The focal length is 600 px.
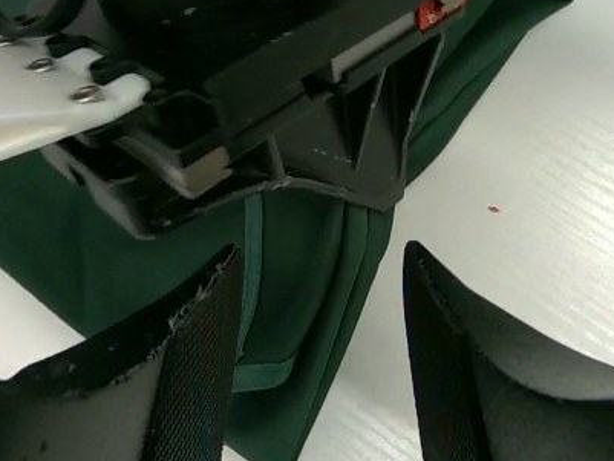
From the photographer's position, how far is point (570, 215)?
0.21 m

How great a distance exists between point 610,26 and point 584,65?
0.02 meters

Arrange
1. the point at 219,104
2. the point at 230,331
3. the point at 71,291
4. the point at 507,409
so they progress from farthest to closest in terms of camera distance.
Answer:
the point at 71,291 → the point at 230,331 → the point at 219,104 → the point at 507,409

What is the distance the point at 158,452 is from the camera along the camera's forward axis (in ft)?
0.26

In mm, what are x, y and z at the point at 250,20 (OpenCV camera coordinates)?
(-11, -42, 117)

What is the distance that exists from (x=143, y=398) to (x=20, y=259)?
0.23m

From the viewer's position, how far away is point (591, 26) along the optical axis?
0.698 feet

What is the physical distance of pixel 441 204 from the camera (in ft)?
0.73

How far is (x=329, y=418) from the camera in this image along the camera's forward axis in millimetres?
228

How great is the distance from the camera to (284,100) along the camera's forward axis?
0.411ft

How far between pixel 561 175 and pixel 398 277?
6.9cm

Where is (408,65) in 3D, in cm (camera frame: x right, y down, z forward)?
(3.0, -4.9, 17.3)

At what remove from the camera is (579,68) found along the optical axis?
0.21 meters

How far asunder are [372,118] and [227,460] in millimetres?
144

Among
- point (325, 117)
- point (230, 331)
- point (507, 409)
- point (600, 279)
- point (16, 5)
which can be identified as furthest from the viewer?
point (16, 5)

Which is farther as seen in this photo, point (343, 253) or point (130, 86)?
point (343, 253)

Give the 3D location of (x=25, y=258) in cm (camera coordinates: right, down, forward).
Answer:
(-12.4, 1.2, 27.0)

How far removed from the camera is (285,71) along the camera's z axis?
0.376 ft

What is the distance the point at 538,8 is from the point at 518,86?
0.100 feet

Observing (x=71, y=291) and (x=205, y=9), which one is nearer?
(x=205, y=9)

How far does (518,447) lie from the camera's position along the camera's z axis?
2.44 inches

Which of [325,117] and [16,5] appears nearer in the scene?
[325,117]

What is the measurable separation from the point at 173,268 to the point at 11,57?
0.458 feet
